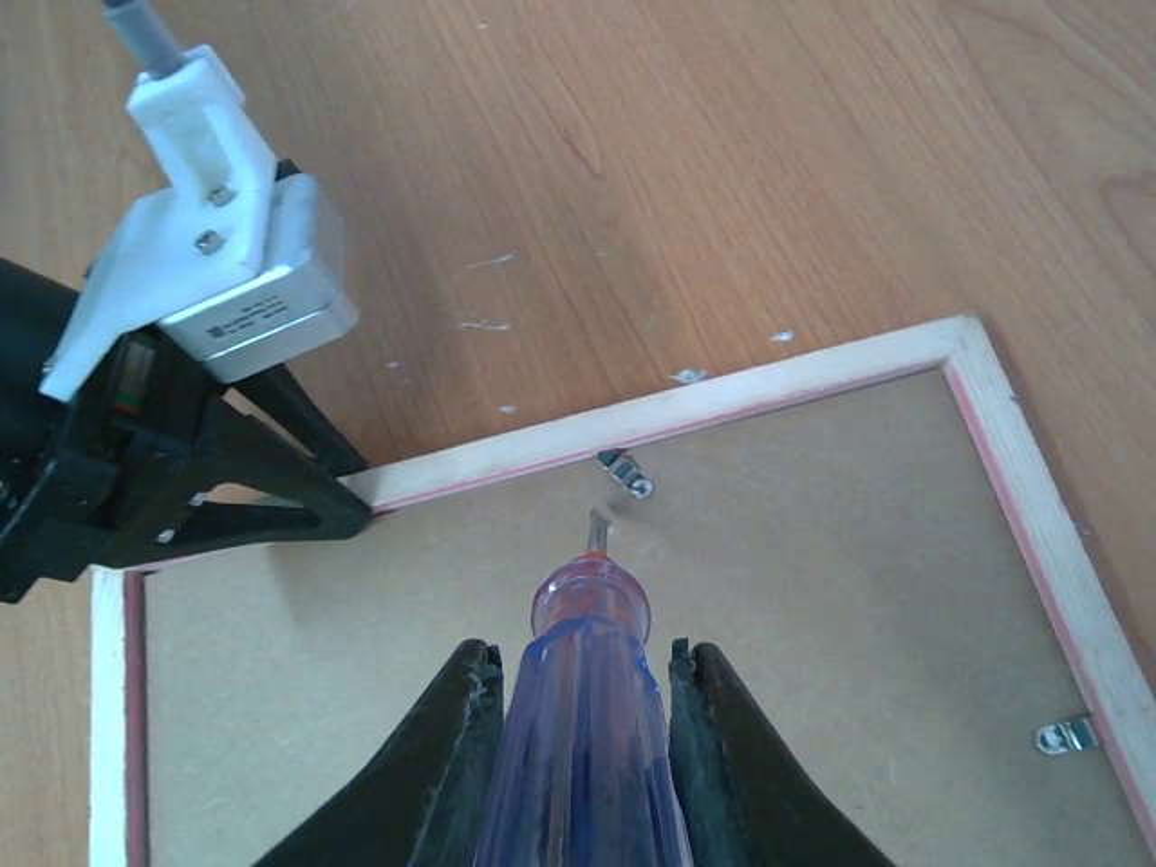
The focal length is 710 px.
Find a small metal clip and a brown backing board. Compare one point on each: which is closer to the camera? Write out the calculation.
Small metal clip: pixel (1070, 736), depth ≈ 20.7 cm
Brown backing board: pixel (824, 537), depth ≈ 23.5 cm
Depths: 20.7 < 23.5
Closer to the camera: small metal clip
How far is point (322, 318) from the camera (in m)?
0.168
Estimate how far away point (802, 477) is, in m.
0.242
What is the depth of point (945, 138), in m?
0.278
